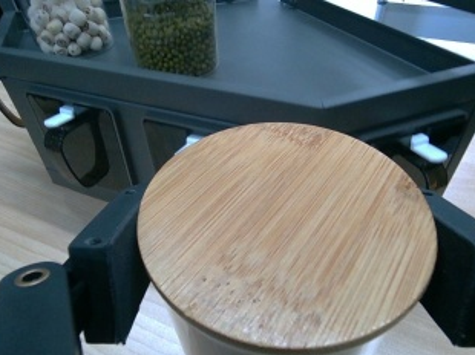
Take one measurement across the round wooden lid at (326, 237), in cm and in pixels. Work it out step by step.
Real size ≈ 6.3 cm
Endpoints: (138, 237), (435, 237)
Apparent size = 435 − 138 = 297 px
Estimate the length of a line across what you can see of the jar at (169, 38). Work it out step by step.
Real size ≈ 5.9 cm
Endpoints: (129, 38), (215, 38)
Apparent size = 215 − 129 = 86 px
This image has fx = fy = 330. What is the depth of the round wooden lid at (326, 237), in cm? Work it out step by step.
Distance from the camera = focal length × real size / apparent size = 330 × 6.3 / 297 = 7.0 cm
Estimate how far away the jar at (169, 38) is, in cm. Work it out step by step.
Distance from the camera = focal length × real size / apparent size = 330 × 5.9 / 86 = 22.6 cm
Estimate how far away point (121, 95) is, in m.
0.22
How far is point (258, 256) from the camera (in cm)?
6.6
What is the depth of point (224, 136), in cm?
9.7
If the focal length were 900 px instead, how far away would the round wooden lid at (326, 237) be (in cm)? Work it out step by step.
Distance from the camera = focal length × real size / apparent size = 900 × 6.3 / 297 = 19.1 cm
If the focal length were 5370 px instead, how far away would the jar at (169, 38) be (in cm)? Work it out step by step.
Distance from the camera = focal length × real size / apparent size = 5370 × 5.9 / 86 = 368.4 cm
